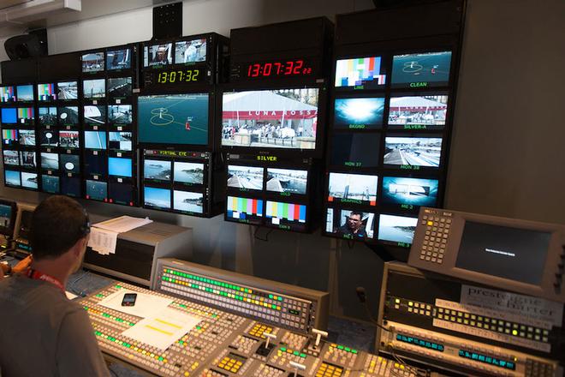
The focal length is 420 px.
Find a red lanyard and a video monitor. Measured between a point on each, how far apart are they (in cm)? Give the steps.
Red lanyard: at (45, 278), depth ≈ 141.9 cm
Video monitor: at (174, 119), depth ≈ 253.9 cm
Gap in the image plane ≈ 73.8 cm
Depth gap = 253.9 − 141.9 = 112.0 cm
Straight-line distance = √(gap in the image plane² + depth gap²) = √(73.8² + 112.0²) = 134.1 cm
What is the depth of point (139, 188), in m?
2.748
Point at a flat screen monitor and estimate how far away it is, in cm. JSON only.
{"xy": [270, 118], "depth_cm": 222.9}
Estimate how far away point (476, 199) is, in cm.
206.6
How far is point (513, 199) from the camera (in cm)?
200.2
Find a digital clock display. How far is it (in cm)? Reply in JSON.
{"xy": [278, 68], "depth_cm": 219.3}
